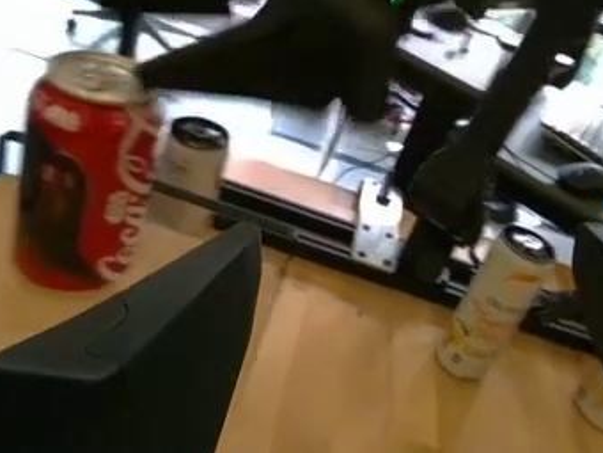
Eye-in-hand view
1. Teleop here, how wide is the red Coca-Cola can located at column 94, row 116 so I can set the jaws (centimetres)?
roughly 5.9 cm
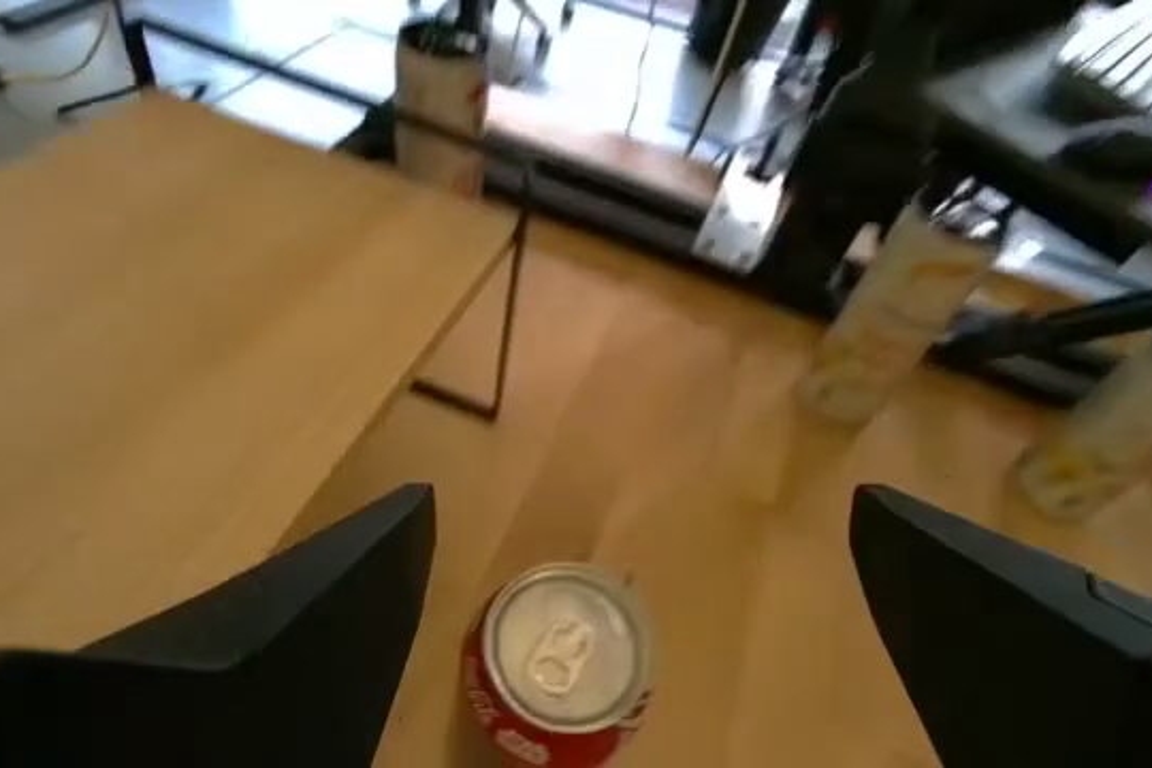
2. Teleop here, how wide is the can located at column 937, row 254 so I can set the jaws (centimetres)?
roughly 5.6 cm
